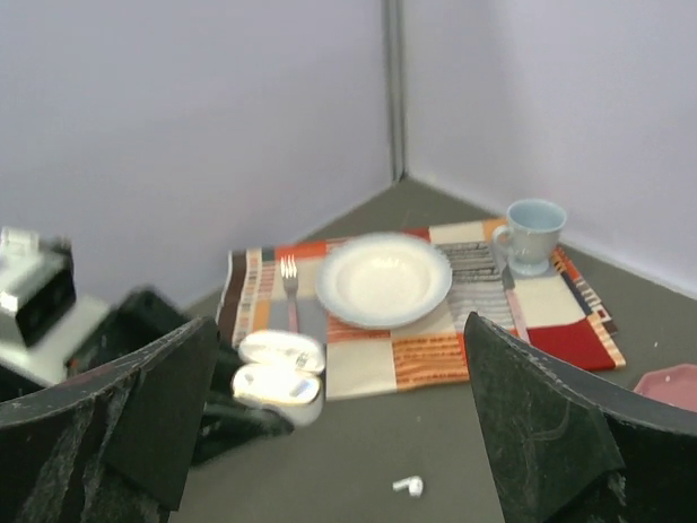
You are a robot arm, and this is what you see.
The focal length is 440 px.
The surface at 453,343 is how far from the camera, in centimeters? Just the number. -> 60.6
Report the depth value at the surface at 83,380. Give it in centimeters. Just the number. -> 9.2
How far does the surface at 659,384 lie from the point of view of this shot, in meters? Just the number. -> 0.516
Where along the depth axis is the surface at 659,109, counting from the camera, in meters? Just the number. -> 0.578
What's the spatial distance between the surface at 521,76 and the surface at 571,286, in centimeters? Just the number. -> 34.0
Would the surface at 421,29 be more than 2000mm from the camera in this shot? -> no
